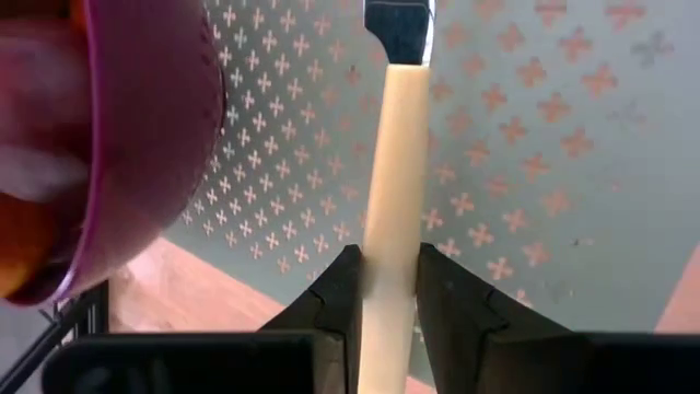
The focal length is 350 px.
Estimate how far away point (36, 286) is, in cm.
11.6
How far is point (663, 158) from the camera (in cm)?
8.4
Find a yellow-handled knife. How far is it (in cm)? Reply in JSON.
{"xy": [393, 186], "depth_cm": 9.2}
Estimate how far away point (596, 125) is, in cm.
9.0
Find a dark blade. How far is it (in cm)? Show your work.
Position in the image: (399, 27)
Edges: (371, 32), (432, 32)
Span in the image = 432 − 371 = 61 px
True span ≈ 1.9 cm
Distance = focal length × true span ÷ span in the image = 350 × 1.9 ÷ 61 = 10.9 cm
